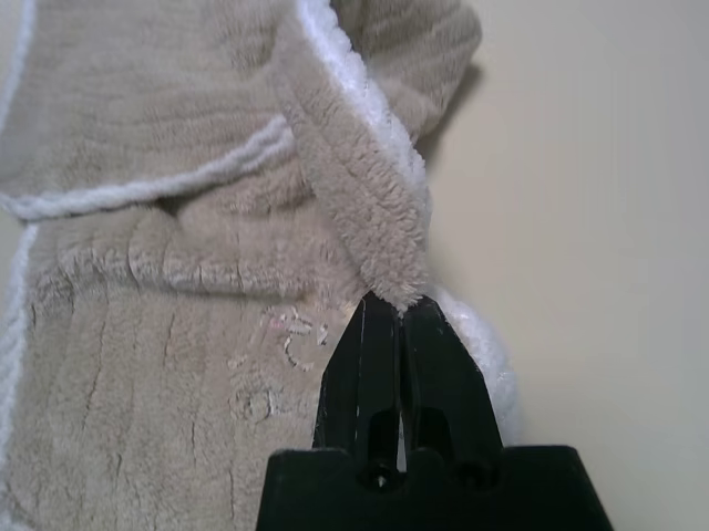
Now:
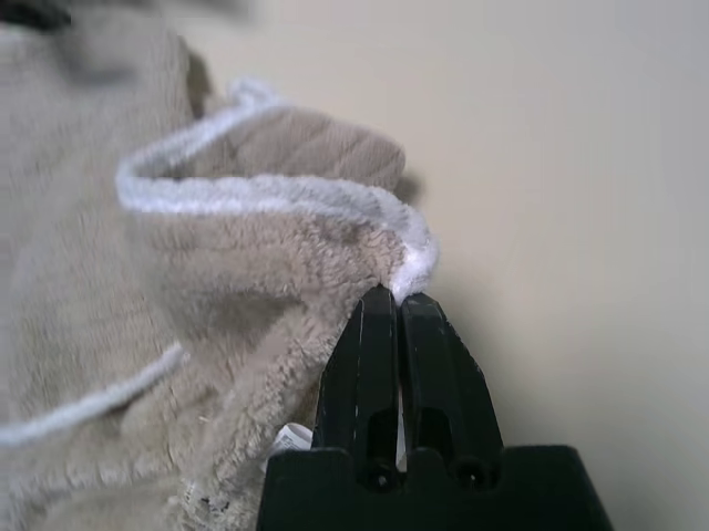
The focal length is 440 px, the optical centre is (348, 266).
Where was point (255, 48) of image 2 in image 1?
out of view
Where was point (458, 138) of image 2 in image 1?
[523, 43]
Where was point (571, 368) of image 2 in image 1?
[615, 247]
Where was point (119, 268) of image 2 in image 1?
[191, 72]
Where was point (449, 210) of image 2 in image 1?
[511, 99]
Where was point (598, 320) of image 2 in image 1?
[642, 210]
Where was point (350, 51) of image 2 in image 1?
out of view
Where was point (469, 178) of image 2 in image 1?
[531, 77]
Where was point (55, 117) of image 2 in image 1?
out of view
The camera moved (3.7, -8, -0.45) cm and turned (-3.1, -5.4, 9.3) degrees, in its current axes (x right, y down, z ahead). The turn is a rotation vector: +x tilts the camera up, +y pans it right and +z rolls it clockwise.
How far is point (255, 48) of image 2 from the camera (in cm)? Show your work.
Match in image 1: out of view, so can't triangulate
Depth ~ 24.4 cm
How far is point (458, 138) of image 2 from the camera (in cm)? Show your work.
Match in image 1: (523, 43)
Lens distortion: small
Corrected for the turn = (523, 43) rotated by (3.1, 5.4, -9.3) degrees = (535, -29)
Disparity in y = -29 - 138 = -167 px
Pixels from centre = -29 - 266 = -295 px
Depth = (focal length * move down - pixels from centre * move ahead) / disparity = (440 * (-8) - (-295) * (-0.45)) / (-167) = (-3520 - 132.75) / (-167) = -3652.75 / (-167) = 21.9 cm
